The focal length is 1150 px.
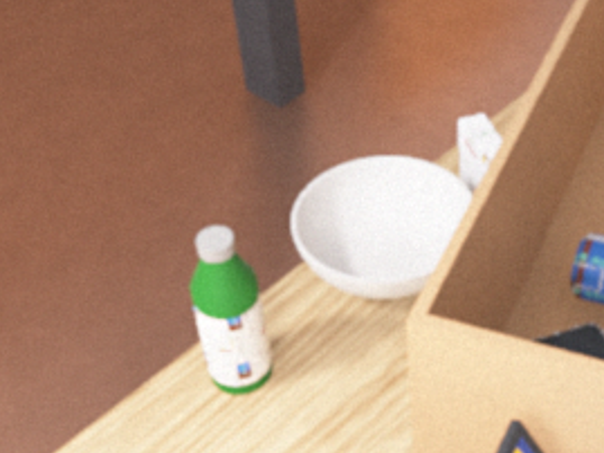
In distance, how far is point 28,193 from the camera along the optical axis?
7.780ft

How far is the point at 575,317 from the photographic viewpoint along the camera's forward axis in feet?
3.474

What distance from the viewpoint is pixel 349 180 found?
116.9cm

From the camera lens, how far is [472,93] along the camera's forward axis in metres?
2.480

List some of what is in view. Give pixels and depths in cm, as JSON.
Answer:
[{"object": "bottle", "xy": [230, 315], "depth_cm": 96.4}, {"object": "bowl", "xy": [378, 225], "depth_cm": 117.3}]
